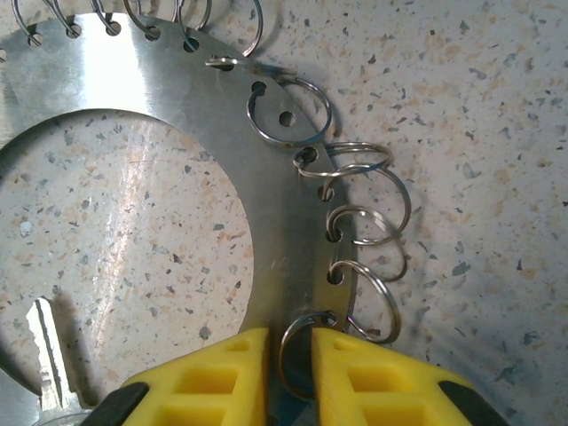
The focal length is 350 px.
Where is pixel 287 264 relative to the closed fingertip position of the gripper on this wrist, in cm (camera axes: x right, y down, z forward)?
(-0.1, -2.1, 0.4)

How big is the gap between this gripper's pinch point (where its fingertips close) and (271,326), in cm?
0.7

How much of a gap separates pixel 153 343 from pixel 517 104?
0.403 ft

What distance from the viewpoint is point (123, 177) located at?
0.101m

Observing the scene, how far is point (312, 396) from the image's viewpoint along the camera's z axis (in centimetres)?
9.5

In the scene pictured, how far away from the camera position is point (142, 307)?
10.1cm

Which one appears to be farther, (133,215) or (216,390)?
(133,215)

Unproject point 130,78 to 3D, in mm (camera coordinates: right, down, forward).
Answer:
(-44, -39, 98)

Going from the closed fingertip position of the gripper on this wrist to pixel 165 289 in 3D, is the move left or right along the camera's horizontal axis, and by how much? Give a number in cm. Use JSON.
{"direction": "left", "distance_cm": 3.6}

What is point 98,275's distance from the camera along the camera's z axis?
0.334ft

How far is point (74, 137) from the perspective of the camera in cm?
10.2

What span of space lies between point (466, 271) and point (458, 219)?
14 millimetres

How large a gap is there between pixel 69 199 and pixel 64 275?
2.3 cm

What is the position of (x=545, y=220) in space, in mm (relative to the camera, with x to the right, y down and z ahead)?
(71, 1, 94)

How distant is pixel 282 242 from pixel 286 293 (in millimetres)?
14

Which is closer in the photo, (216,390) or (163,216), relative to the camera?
(216,390)

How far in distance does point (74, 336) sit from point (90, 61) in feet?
0.264

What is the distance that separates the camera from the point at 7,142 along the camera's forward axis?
0.101m

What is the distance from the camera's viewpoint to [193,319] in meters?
0.100

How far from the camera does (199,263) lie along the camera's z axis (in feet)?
0.328

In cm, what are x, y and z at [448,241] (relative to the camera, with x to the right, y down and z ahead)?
(4.5, 0.7, 9.6)

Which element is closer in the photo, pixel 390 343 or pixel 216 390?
pixel 216 390

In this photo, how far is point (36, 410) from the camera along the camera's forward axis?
0.101 m

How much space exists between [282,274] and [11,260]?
0.268 ft
